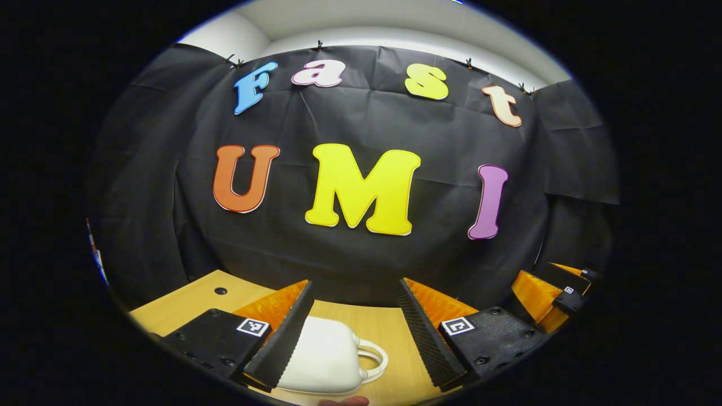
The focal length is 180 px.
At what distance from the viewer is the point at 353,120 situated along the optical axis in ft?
1.75

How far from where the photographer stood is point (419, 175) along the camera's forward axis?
53.2 cm

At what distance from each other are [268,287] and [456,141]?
0.93m

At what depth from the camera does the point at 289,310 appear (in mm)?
82

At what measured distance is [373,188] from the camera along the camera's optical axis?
1.758 ft

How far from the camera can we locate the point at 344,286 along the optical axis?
55.8 centimetres

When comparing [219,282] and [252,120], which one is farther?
[252,120]

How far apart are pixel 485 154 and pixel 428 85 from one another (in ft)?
1.25

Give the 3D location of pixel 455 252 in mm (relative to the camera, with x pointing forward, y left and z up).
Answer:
(539, -331, -189)

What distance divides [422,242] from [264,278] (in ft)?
1.93

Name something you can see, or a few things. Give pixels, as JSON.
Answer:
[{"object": "wooden table", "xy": [186, 308]}, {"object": "tabletop", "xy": [220, 291]}, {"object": "small white suitcase", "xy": [324, 354]}]

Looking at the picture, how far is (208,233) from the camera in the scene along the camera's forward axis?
0.54 m

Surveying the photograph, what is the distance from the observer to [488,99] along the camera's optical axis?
20.79 inches

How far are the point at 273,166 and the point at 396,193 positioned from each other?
426 millimetres

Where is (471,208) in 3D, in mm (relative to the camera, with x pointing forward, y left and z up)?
(531, -381, -16)

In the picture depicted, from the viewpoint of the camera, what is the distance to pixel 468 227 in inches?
20.93
